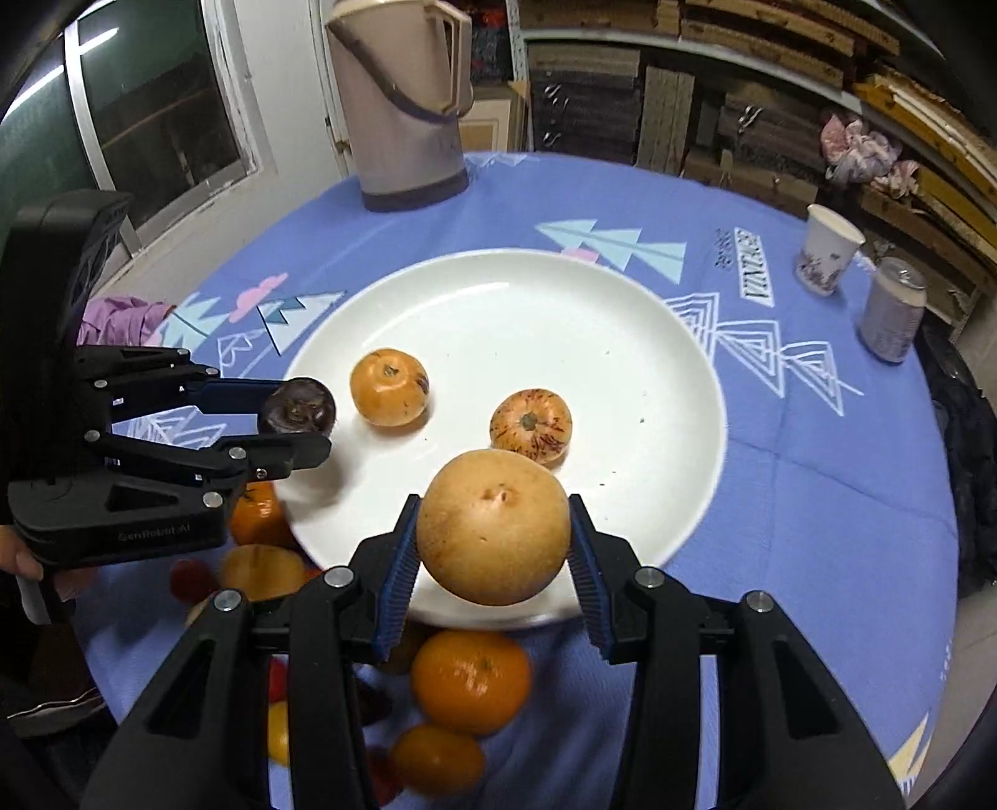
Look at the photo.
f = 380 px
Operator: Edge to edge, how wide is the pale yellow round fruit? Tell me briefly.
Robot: My estimate is 4.1 cm.
